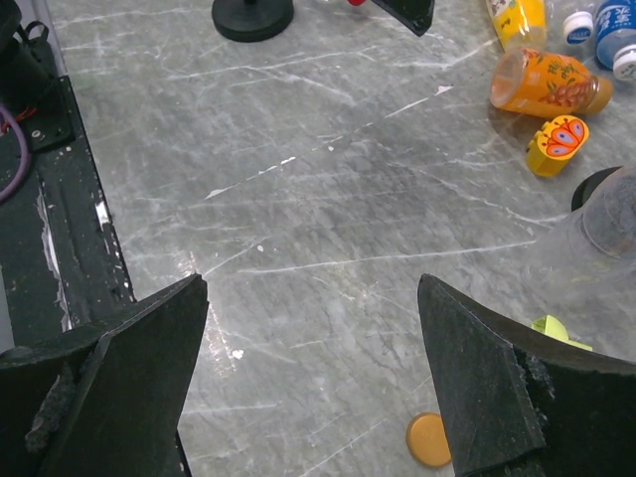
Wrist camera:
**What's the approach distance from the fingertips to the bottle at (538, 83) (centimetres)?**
approximately 29.2cm

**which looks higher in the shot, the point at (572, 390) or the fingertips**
the fingertips

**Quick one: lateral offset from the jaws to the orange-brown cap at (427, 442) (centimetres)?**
right by 8.9cm

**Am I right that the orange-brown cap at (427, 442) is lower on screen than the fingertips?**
yes

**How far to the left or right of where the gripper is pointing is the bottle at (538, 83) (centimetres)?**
right by 22.0cm

